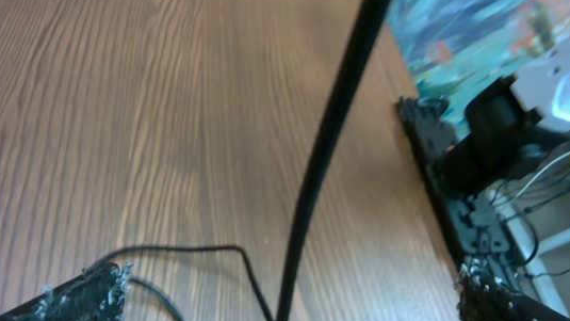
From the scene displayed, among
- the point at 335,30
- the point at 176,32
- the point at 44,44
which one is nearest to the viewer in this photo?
the point at 44,44

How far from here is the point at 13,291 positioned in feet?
0.93

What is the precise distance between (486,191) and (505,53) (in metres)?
0.86

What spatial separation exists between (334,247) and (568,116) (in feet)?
0.83

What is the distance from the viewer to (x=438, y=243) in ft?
1.36

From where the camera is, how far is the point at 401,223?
419 mm

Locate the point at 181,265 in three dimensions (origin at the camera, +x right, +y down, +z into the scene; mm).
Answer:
(-96, 98, 327)

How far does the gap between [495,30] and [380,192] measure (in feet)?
2.79

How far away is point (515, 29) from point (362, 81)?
0.75m

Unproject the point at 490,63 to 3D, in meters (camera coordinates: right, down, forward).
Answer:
(0.667, -0.315, 1.093)

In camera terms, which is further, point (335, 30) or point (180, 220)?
point (335, 30)

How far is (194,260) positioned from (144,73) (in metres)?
0.25

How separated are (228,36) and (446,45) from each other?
2.523ft

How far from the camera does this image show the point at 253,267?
1.124 feet

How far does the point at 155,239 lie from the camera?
33.3 cm

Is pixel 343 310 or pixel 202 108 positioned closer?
pixel 343 310

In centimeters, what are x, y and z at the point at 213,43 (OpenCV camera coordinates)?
(-10.4, -17.1, 50.7)

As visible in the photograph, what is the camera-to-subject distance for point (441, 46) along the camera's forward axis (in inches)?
40.06

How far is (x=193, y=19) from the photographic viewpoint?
1.718 feet

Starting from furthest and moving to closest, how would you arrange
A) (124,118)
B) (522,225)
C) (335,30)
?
(522,225), (335,30), (124,118)

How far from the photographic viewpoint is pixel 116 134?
384 mm

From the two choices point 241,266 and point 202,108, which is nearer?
point 241,266

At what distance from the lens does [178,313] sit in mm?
304
